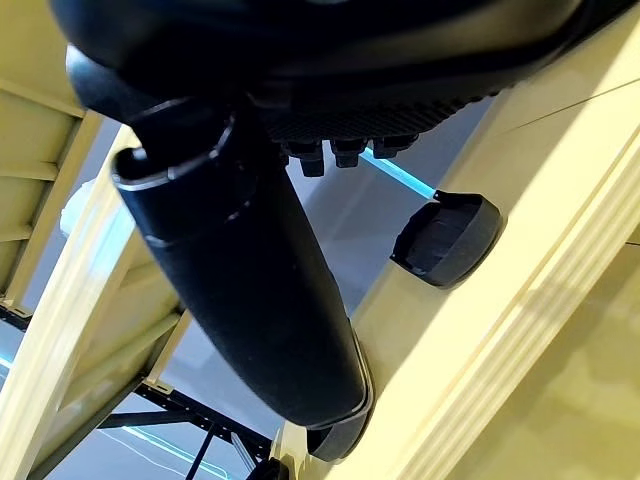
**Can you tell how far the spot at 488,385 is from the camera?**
approximately 262 mm

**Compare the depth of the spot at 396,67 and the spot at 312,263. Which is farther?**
the spot at 312,263

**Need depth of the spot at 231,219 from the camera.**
approximately 61 mm

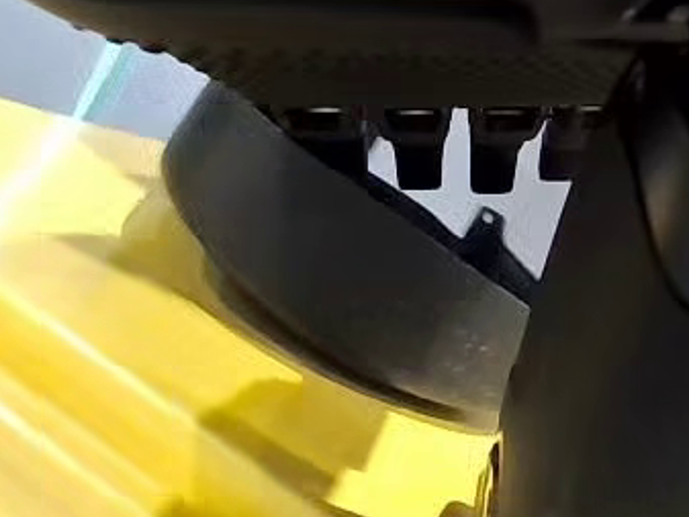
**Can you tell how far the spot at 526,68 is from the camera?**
approximately 65 mm

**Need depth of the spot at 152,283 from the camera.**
approximately 183 mm

